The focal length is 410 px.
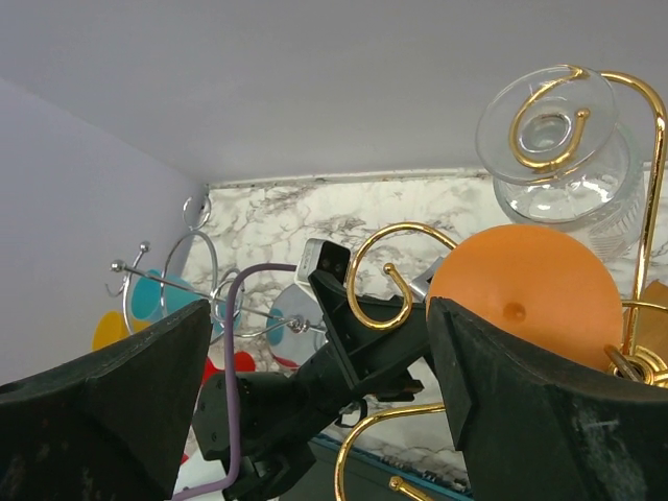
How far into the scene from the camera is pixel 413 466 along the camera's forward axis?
490 mm

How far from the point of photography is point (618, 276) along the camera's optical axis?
0.434 meters

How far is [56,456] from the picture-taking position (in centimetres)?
6.8

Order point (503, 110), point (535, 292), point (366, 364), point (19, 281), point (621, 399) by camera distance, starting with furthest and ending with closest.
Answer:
point (19, 281)
point (366, 364)
point (503, 110)
point (535, 292)
point (621, 399)

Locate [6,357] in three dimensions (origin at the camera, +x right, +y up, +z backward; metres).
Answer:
(-0.563, -0.177, -0.688)

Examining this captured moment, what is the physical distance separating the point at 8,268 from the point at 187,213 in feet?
1.155

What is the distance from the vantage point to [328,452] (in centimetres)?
51.1

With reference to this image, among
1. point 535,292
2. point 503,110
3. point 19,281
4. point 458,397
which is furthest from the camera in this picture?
point 19,281

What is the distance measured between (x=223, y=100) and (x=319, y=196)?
227mm

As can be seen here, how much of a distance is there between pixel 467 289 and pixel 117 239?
0.830 m

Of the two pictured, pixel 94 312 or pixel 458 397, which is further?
pixel 94 312

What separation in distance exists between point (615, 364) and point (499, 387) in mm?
74

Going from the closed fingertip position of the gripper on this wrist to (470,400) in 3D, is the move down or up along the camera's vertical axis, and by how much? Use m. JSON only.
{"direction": "down", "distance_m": 0.019}

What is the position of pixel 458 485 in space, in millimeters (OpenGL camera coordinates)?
(133, -255, -444)

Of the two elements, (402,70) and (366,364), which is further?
(402,70)

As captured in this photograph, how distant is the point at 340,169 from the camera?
70.8 cm

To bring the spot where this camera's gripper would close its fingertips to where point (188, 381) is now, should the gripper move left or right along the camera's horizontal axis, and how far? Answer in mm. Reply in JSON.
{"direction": "left", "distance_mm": 40}

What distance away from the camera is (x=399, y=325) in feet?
0.905

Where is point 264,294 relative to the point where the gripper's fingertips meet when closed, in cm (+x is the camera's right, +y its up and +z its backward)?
(-12.3, -5.4, -57.5)

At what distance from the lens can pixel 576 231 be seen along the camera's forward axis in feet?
0.649

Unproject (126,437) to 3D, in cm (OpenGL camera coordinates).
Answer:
(-4.6, -4.1, -8.9)

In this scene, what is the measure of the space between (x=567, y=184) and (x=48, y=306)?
841 mm

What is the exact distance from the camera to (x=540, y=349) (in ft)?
0.305

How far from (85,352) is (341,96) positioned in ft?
2.251

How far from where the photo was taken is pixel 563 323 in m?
0.141

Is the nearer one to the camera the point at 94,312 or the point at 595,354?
the point at 595,354

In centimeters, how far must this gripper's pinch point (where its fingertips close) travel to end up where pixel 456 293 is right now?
5.2
